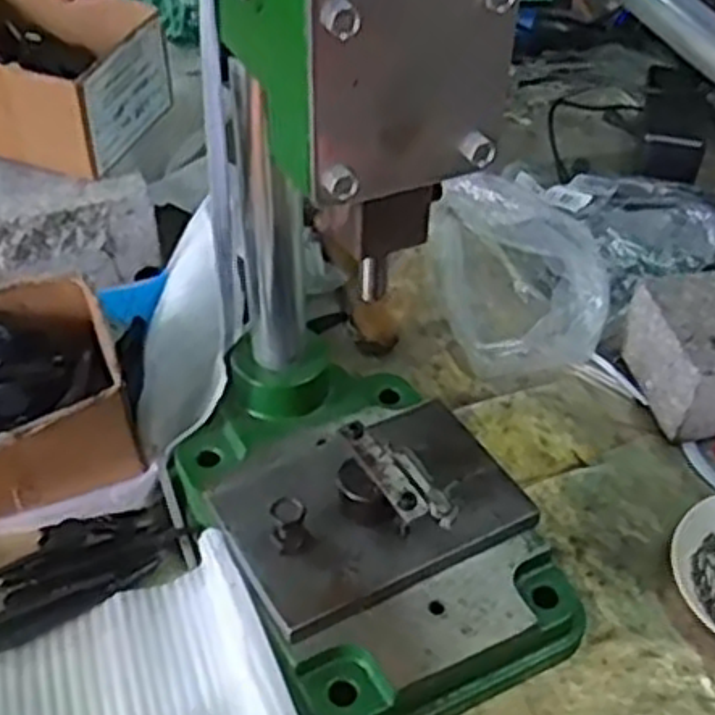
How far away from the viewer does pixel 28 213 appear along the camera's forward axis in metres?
0.638

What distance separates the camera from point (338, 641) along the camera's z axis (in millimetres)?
446

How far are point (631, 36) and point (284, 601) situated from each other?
767 mm

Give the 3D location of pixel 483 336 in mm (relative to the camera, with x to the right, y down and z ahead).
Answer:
(87, -12, 648)

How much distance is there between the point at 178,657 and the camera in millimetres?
474

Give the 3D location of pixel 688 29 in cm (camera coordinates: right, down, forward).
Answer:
(11.2, -10.9, 32.5)

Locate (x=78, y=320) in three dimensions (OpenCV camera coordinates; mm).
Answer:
(-171, -20, 604)

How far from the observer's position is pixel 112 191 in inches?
25.89

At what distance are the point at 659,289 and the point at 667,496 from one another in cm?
13.7

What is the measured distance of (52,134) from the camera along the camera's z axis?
647mm

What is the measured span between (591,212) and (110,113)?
1.166 feet

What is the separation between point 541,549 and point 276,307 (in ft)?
0.653

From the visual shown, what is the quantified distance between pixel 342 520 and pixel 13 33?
1.513 ft

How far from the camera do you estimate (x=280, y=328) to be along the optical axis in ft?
1.800

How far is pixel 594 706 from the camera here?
0.463m

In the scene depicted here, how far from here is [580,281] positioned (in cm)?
66.0

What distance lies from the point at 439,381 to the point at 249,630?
249mm

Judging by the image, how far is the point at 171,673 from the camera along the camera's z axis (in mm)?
468
